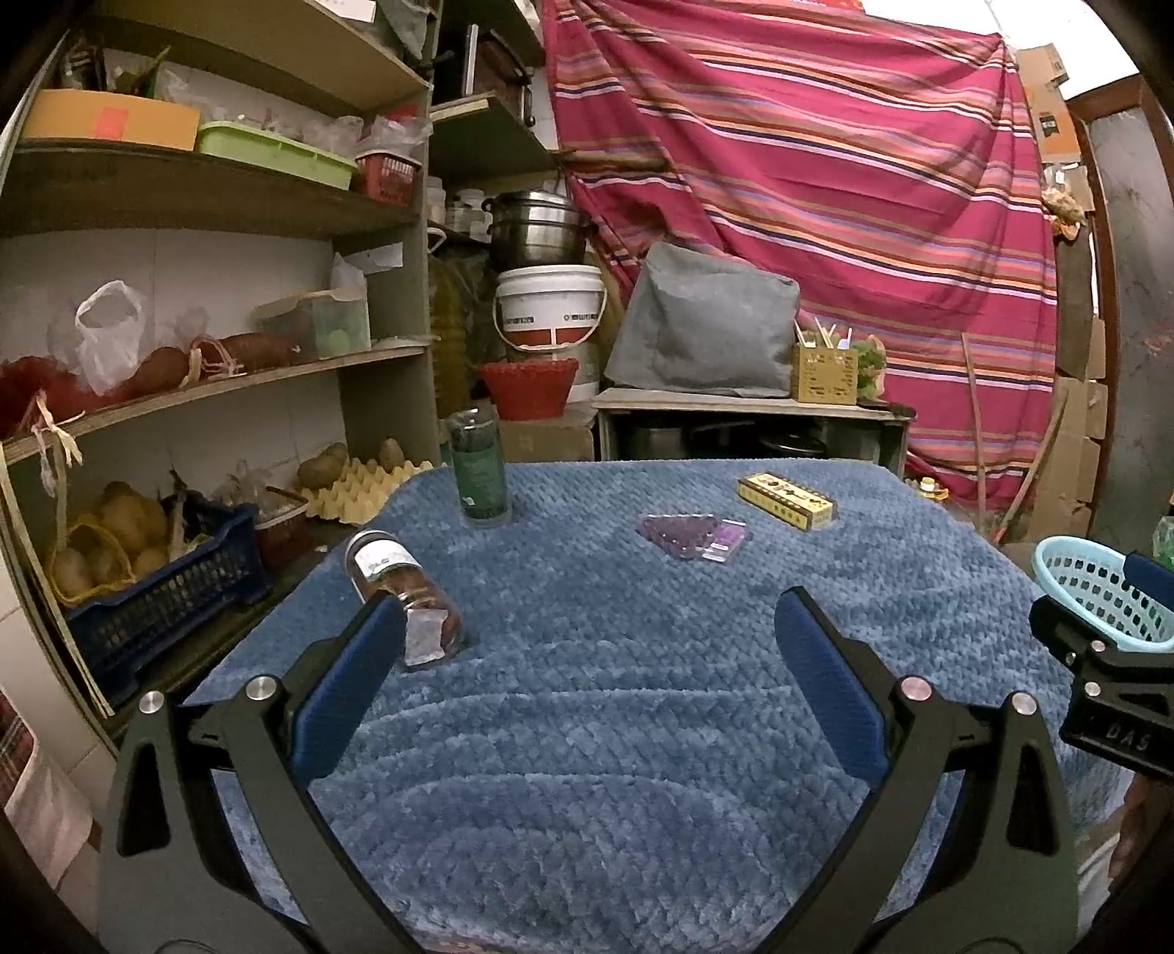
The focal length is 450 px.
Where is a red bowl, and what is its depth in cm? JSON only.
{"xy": [527, 387], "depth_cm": 98.3}
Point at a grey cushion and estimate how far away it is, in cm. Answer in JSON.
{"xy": [701, 331], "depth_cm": 101.1}
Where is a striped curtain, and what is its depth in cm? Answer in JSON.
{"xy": [844, 184], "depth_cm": 101.2}
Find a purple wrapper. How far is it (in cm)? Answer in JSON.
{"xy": [694, 538], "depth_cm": 43.4}
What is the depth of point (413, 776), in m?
0.184
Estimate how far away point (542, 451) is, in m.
0.933
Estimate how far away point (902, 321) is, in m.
1.140
